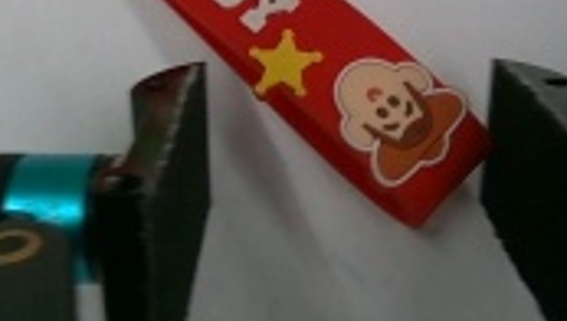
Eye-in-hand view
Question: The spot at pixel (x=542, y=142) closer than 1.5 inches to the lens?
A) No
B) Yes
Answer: A) No

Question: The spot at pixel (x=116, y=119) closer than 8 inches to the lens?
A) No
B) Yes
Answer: B) Yes

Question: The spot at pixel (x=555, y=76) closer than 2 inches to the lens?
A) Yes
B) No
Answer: B) No

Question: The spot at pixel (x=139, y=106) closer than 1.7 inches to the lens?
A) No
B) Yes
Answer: A) No

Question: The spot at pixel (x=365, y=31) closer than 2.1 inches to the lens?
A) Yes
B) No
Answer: B) No

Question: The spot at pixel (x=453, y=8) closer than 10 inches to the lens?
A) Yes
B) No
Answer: A) Yes

